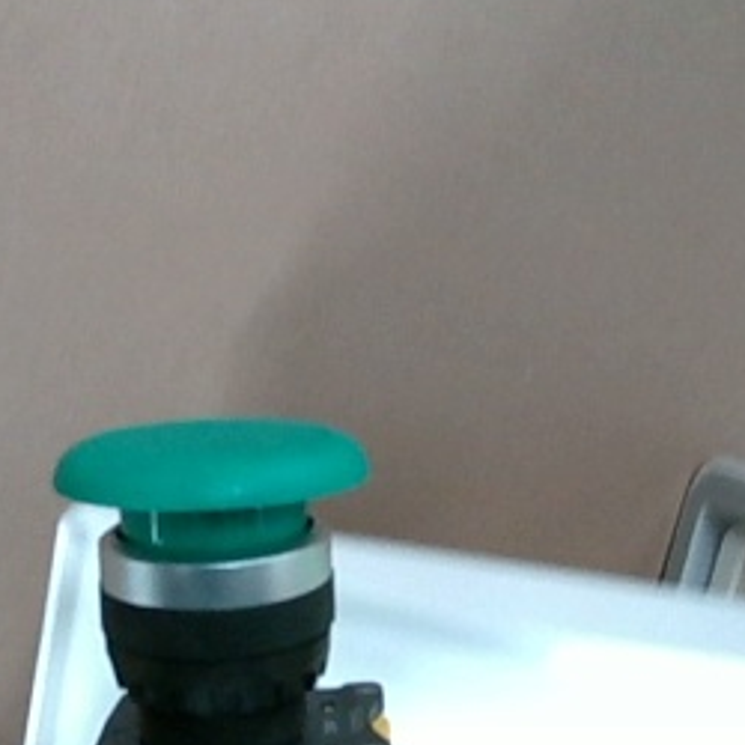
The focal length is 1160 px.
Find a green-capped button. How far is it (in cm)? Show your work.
Position in the image: (213, 490)
Endpoints: (58, 491), (347, 491)
Size in pixels = 347 − 58 = 289 px
Physical size ≈ 3.5 cm
Depth = focal length × physical size ÷ size in pixels = 1160 × 3.5 ÷ 289 = 14.0 cm
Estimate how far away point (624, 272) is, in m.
0.310
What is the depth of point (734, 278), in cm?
31.2
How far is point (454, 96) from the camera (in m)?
0.298
